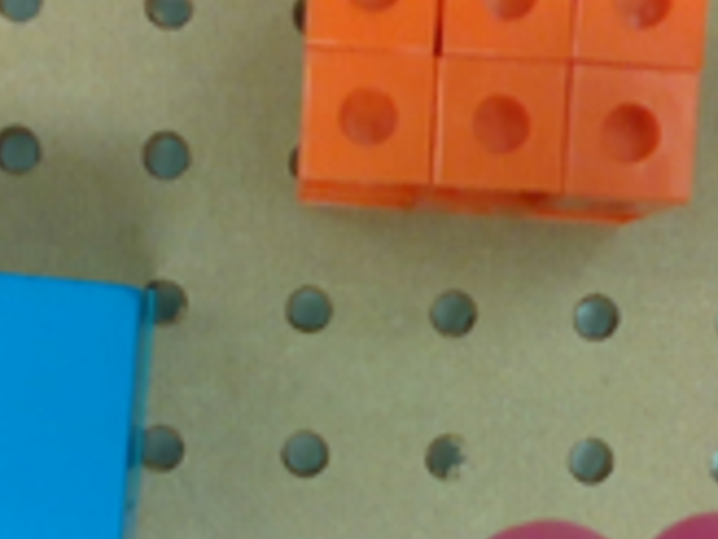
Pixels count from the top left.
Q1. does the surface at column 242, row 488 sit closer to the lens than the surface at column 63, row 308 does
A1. no

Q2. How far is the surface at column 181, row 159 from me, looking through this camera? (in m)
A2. 0.23 m

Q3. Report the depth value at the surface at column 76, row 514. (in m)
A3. 0.20 m

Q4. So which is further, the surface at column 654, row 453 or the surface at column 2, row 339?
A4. the surface at column 654, row 453

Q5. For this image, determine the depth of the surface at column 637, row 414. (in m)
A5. 0.23 m

